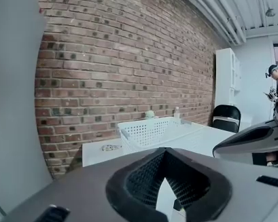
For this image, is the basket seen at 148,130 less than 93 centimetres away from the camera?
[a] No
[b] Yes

[b] Yes

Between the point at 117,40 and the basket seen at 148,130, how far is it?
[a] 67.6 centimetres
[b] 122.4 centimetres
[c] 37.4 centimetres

[a] 67.6 centimetres

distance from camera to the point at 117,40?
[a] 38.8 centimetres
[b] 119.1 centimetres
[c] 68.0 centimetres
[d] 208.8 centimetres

[c] 68.0 centimetres

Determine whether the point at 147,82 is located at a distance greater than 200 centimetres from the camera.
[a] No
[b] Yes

[a] No

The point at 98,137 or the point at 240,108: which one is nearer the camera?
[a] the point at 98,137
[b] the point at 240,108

[a] the point at 98,137

